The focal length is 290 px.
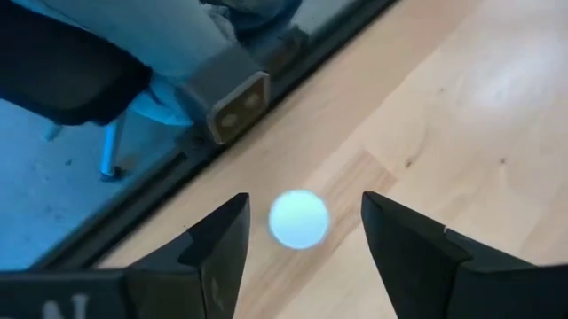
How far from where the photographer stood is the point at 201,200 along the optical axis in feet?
0.64

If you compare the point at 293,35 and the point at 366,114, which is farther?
the point at 366,114

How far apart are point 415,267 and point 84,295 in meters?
0.07

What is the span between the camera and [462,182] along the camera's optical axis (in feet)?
0.69

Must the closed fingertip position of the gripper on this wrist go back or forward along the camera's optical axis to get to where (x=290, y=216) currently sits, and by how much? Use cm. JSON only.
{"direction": "forward", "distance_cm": 2.0}

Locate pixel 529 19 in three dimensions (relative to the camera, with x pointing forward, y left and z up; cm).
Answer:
(25.3, -21.8, 12.3)

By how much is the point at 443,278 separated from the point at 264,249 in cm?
13.9

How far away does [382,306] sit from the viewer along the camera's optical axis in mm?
185

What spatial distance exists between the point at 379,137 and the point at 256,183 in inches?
3.84

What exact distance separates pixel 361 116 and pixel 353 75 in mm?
35

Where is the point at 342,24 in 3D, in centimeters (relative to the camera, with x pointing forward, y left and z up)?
(23.5, -4.8, 10.9)

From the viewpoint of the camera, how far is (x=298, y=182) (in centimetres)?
20.2

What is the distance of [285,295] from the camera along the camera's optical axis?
183 millimetres

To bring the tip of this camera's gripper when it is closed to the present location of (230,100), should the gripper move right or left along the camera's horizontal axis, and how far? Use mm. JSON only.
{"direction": "left", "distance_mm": 39}

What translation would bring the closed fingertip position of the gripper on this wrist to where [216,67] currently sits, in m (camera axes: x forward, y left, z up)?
(0.044, 0.046, 0.066)

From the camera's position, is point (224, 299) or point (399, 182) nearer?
point (224, 299)

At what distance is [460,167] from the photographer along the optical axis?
21.3cm

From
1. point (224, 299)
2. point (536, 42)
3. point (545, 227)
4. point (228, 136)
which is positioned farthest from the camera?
point (536, 42)

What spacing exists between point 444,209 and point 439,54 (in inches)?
5.05

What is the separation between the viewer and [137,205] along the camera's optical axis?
18.6 cm

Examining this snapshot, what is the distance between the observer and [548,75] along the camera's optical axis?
23.9 centimetres

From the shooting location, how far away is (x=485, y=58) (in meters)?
0.24

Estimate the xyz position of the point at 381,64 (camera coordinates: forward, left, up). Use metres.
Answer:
(0.232, -0.078, 0.075)

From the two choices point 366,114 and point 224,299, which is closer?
point 224,299

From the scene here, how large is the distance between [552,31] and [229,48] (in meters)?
0.29

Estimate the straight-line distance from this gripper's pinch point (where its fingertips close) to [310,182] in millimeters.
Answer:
94

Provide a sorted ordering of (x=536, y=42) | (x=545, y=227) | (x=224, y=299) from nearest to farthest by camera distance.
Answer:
(x=224, y=299) < (x=545, y=227) < (x=536, y=42)
